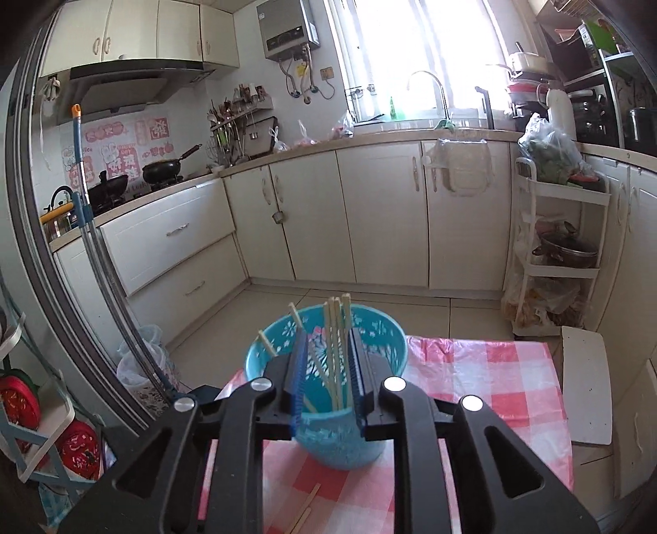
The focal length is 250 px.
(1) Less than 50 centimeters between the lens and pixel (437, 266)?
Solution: no
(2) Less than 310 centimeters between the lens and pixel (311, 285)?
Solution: yes
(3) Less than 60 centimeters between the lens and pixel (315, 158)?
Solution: no
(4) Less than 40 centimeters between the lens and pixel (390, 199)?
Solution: no
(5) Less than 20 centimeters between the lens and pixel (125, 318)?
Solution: no
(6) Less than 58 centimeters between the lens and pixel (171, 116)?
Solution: no
